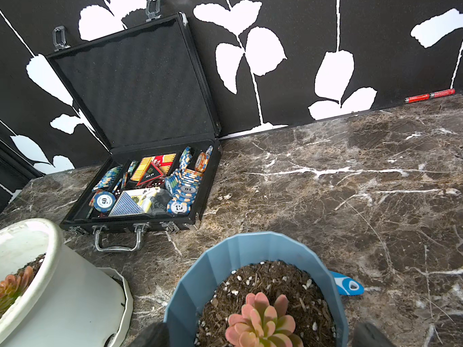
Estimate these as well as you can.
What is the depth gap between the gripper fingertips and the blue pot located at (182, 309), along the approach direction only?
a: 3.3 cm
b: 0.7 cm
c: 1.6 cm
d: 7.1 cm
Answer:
d: 7.1 cm
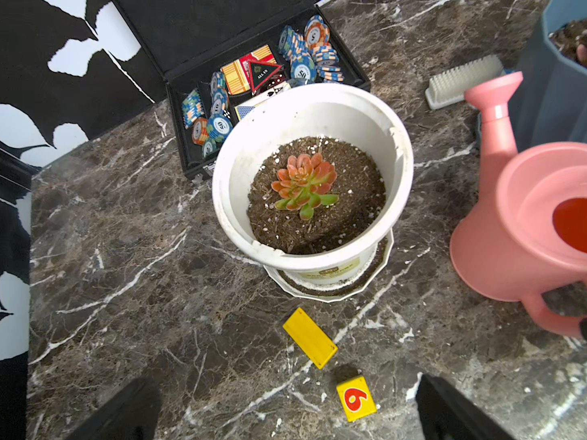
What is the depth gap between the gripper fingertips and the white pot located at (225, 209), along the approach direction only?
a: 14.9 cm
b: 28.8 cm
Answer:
a: 14.9 cm
